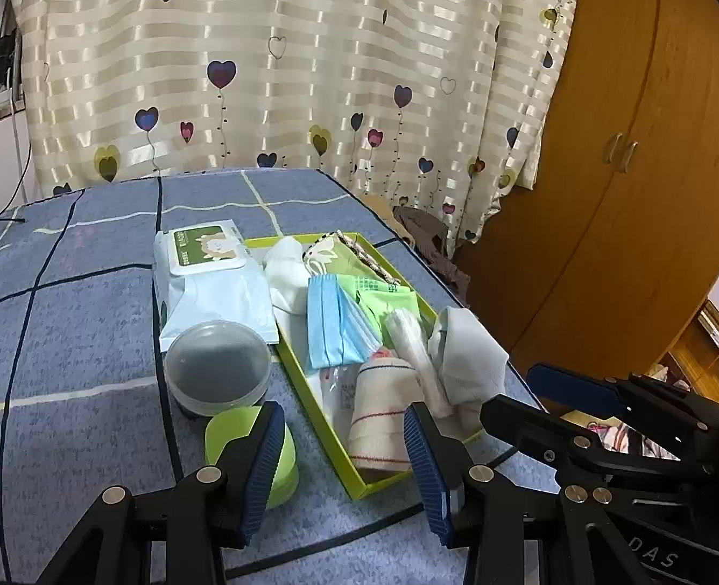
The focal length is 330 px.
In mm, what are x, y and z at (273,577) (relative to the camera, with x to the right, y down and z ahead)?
(-49, 168, 138)

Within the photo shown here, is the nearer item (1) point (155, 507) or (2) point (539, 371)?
(1) point (155, 507)

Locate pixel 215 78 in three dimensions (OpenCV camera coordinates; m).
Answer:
(-0.287, -0.456, 0.537)

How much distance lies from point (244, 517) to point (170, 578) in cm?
2.7

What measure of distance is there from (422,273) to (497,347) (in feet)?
0.64

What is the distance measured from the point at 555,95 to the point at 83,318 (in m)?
1.20

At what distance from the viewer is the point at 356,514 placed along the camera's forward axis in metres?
0.18

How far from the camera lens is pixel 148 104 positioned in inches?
17.67

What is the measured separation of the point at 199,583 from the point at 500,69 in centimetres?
106.6

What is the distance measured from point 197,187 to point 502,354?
52.9cm

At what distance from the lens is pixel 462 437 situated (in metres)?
0.25

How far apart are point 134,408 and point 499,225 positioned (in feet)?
3.62

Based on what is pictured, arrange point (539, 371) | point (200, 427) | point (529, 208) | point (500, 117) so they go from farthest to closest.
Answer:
1. point (529, 208)
2. point (500, 117)
3. point (200, 427)
4. point (539, 371)

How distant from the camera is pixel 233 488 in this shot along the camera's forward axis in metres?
0.07

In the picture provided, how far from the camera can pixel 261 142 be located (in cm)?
64.9

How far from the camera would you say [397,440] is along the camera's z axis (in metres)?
0.19

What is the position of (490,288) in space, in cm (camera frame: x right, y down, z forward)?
(46.4, -2.2, 111.1)

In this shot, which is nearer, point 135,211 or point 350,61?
point 135,211

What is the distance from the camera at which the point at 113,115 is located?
421 mm

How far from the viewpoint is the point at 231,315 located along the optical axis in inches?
9.44

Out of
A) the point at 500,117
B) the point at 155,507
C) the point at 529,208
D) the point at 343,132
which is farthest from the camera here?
the point at 529,208

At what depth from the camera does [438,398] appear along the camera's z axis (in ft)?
0.79

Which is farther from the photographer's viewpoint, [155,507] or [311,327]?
[311,327]
